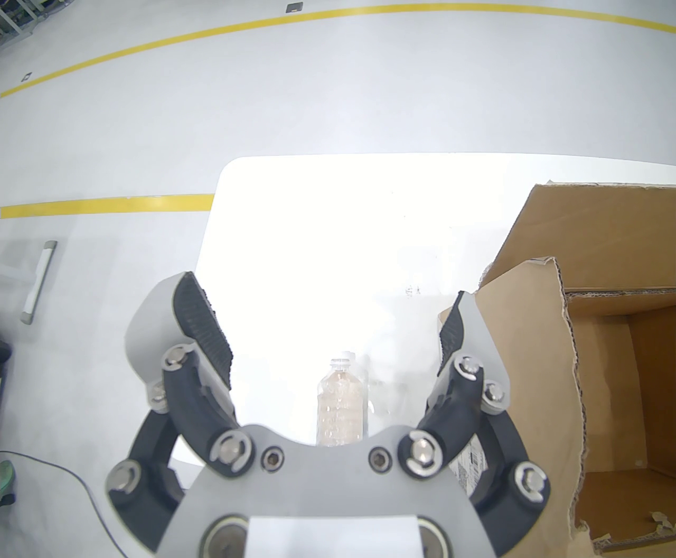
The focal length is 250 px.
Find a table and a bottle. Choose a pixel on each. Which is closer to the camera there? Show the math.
Table: pixel (317, 221), depth: about 48.0 cm
Bottle: pixel (341, 402), depth: about 36.0 cm
Compare the depths: 36.0 < 48.0
Answer: bottle
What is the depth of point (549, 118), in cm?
114.4
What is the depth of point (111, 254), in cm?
127.8
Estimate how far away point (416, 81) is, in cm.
129.5
